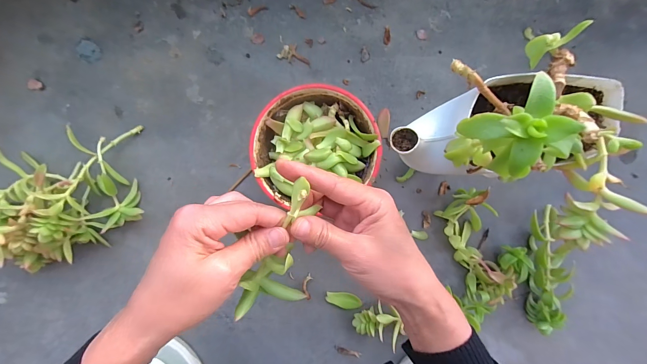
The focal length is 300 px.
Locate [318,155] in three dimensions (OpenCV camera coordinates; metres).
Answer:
(-0.005, -0.030, 0.334)

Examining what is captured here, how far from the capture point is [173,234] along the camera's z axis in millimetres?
192

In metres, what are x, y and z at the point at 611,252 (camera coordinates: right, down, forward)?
(0.389, 0.095, 0.409)

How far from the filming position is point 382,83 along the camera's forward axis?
1.327 feet

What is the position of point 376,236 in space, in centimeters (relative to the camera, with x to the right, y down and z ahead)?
(3.9, 3.9, 22.1)

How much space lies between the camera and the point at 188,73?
40.0 centimetres

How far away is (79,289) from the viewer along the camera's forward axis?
39.5 centimetres

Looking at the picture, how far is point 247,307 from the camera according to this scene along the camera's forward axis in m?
0.245

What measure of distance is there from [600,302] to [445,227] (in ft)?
0.791

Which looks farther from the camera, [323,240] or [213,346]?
[213,346]

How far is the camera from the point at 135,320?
18.4cm

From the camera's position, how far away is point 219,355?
0.408 meters

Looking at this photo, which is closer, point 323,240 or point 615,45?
point 323,240

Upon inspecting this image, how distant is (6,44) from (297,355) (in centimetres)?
55.9

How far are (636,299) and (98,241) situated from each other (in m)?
0.727

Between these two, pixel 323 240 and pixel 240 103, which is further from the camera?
pixel 240 103

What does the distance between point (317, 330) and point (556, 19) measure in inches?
20.47

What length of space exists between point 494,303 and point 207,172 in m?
0.406

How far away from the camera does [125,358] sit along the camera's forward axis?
18.0cm

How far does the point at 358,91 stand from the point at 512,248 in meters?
0.288

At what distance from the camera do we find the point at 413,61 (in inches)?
15.89
